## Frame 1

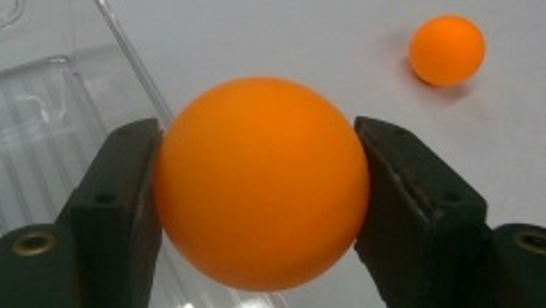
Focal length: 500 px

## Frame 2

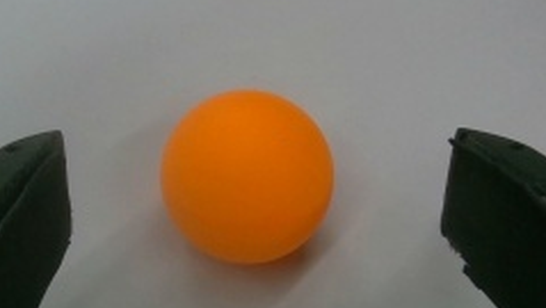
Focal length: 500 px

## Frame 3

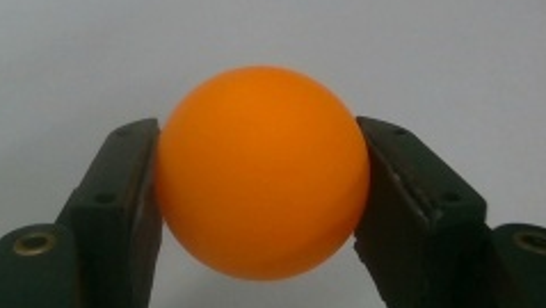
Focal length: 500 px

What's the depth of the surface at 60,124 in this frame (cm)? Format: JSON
{"estimate_cm": 17.9}

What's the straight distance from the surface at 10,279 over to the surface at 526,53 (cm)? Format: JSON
{"estimate_cm": 25.6}

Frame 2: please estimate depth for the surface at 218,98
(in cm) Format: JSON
{"estimate_cm": 10.9}

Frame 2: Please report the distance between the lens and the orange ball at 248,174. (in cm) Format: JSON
{"estimate_cm": 10.1}

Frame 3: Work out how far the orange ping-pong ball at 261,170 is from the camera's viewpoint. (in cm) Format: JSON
{"estimate_cm": 7.4}

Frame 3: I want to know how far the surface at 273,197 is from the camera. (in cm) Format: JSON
{"estimate_cm": 7.7}

